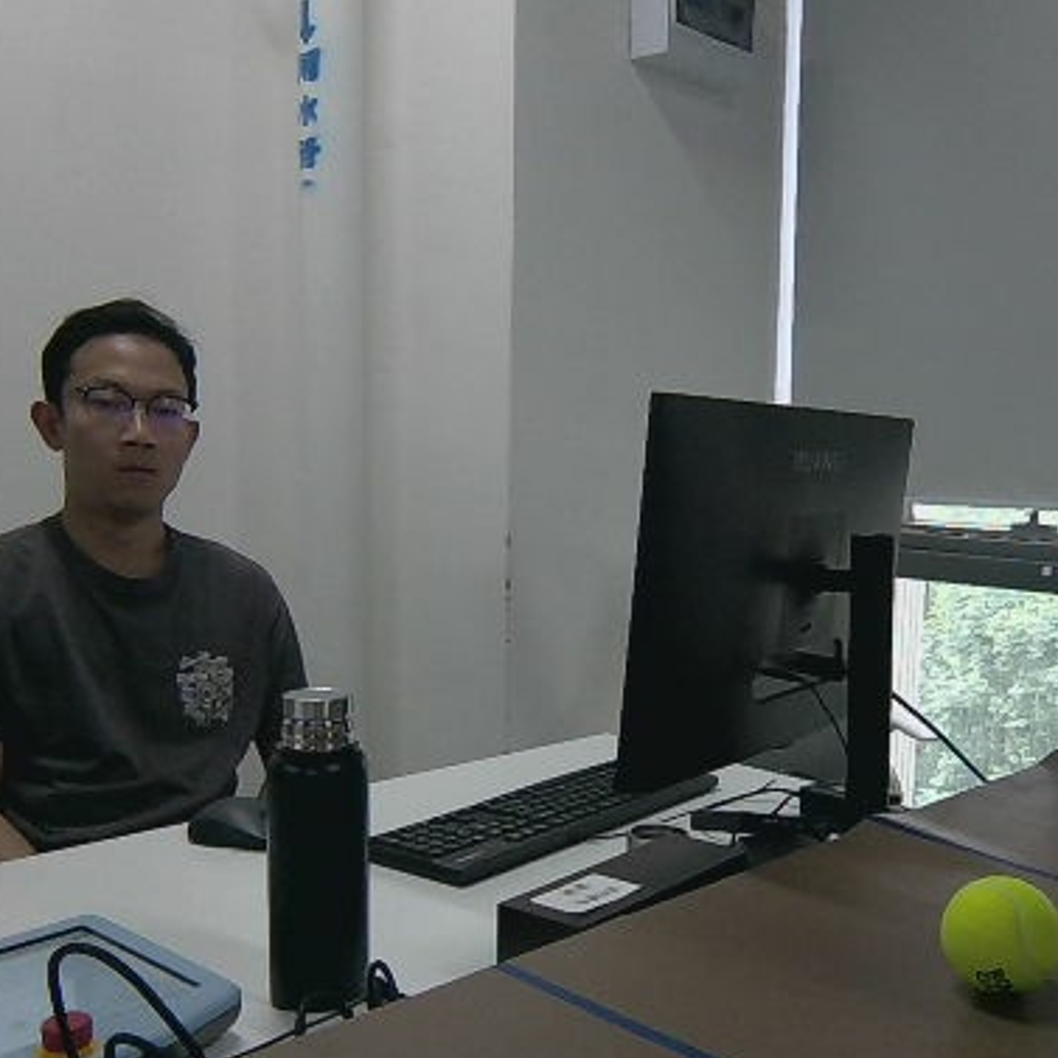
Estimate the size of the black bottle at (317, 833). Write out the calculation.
Physical size ≈ 22.8 cm
Edges: (317, 688), (317, 1008)
Size in pixels = 1008 − 688 = 320 px
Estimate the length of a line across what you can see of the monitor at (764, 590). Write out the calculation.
Physical size ≈ 31.0 cm
Edges: (752, 753), (778, 406)
Size in pixels = √((778 − 752)² + (753 − 406)²) = 348 px
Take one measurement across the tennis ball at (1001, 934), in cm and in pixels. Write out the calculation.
Physical size ≈ 6.4 cm
Edges: (1001, 876), (1001, 992)
Size in pixels = 992 − 876 = 116 px
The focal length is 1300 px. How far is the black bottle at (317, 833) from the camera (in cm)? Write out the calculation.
Depth = focal length × physical size / size in pixels = 1300 × 22.8 / 320 = 92.6 cm
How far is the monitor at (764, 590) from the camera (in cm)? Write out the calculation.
Depth = focal length × physical size / size in pixels = 1300 × 31.0 / 348 = 115.8 cm
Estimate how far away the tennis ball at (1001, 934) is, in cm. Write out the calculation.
Depth = focal length × physical size / size in pixels = 1300 × 6.4 / 116 = 71.7 cm
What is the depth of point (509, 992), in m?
0.73
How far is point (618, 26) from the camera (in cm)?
253.7
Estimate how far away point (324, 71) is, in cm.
256.2
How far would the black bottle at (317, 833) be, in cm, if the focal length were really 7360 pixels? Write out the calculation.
Depth = focal length × physical size / size in pixels = 7360 × 22.8 / 320 = 524.4 cm
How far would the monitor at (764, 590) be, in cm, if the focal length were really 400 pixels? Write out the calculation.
Depth = focal length × physical size / size in pixels = 400 × 31.0 / 348 = 35.6 cm
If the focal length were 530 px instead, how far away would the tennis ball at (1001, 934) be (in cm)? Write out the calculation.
Depth = focal length × physical size / size in pixels = 530 × 6.4 / 116 = 29.2 cm
